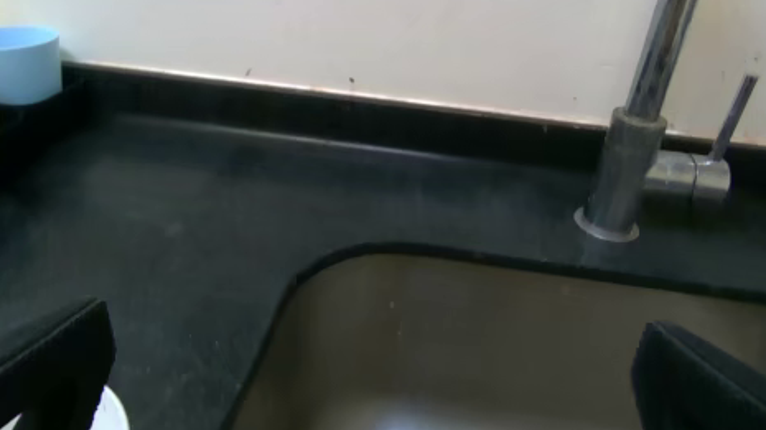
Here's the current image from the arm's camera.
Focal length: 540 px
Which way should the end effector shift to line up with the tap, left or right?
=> right
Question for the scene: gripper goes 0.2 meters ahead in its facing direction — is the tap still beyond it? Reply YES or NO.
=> YES
